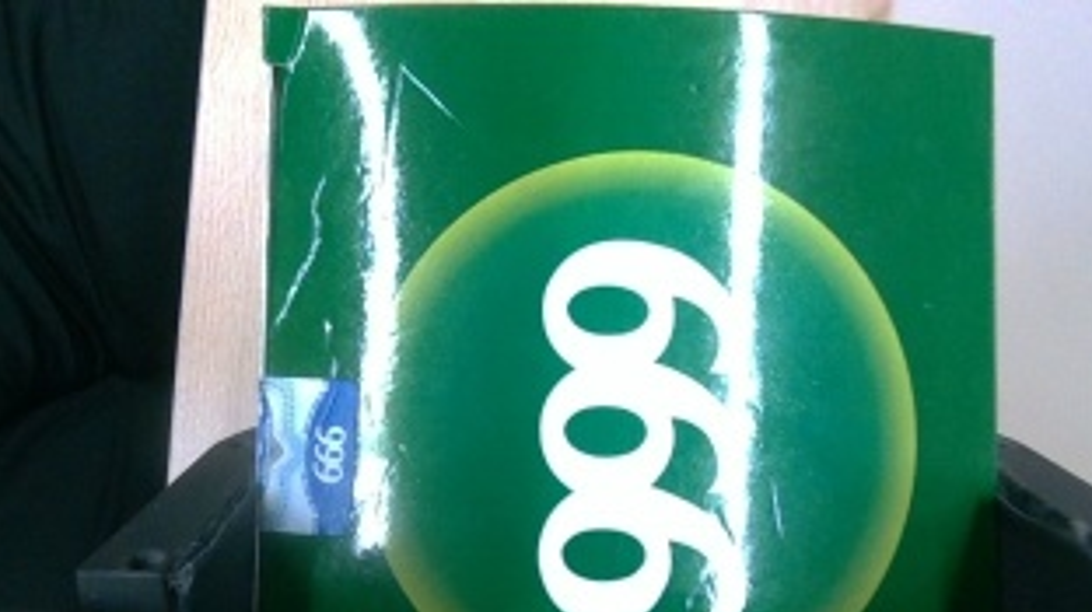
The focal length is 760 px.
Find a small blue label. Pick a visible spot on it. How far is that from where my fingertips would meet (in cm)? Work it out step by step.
Where the fingertips would meet: at (604, 463), depth ~ 11.2 cm
Small blue label: at (313, 407), depth ~ 7.6 cm
Forward = object depth - fingertip depth = 7.6 - 11.2 = -3.6 cm
Right of the fingertips ~ -3.2 cm
Down from the fingertips ~ -0.8 cm
Straight-line distance = sqrt(forward**2 + right**2 + down**2) = sqrt((-3.6)**2 + (-3.2)**2 + (-0.8)**2) = 4.9 cm
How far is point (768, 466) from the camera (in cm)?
7.7
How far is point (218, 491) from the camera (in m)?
0.075
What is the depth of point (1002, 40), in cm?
24.0
